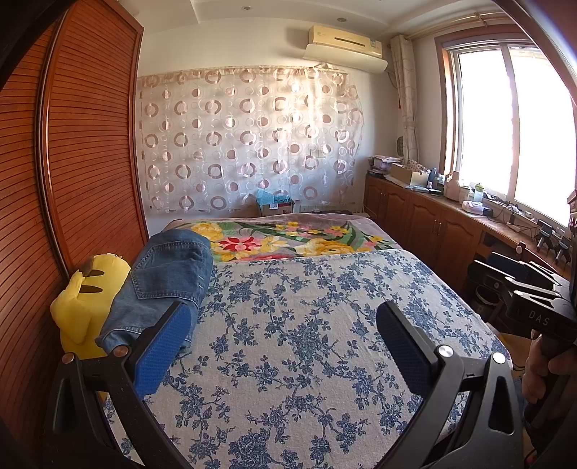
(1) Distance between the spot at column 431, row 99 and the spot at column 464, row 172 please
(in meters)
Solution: about 0.80 m
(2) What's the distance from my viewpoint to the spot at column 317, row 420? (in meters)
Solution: about 0.20 m
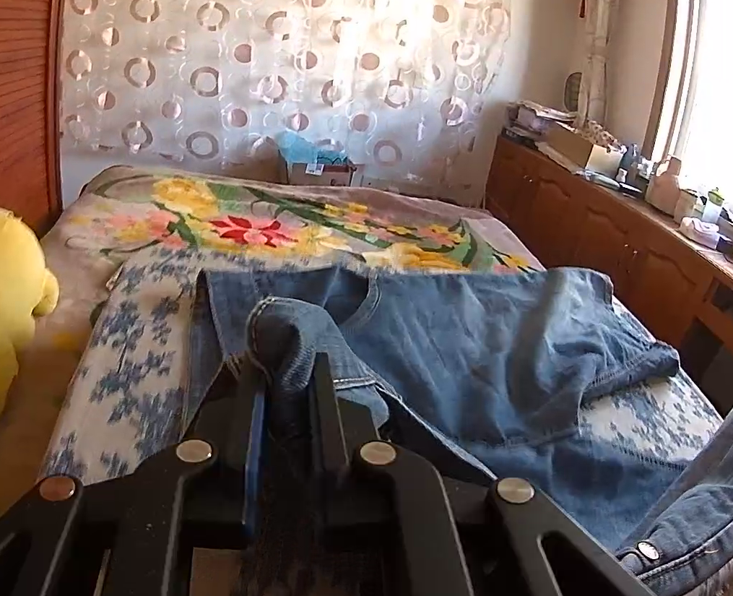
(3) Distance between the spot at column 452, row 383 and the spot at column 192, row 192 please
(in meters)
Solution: about 1.15 m
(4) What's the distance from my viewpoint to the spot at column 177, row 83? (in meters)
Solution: about 1.78 m
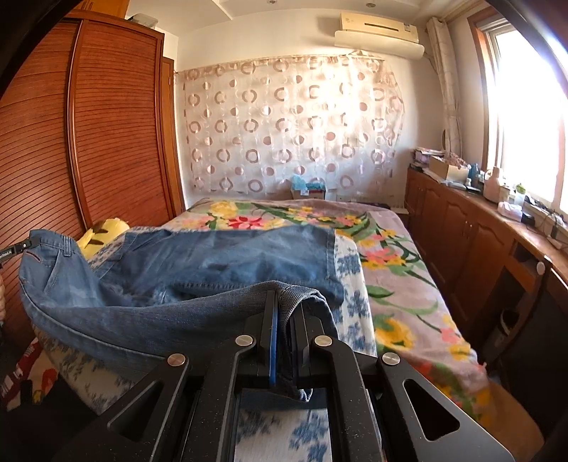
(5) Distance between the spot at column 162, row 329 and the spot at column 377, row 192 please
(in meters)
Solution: about 2.23 m
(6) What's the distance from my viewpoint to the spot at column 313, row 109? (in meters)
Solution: about 1.82 m
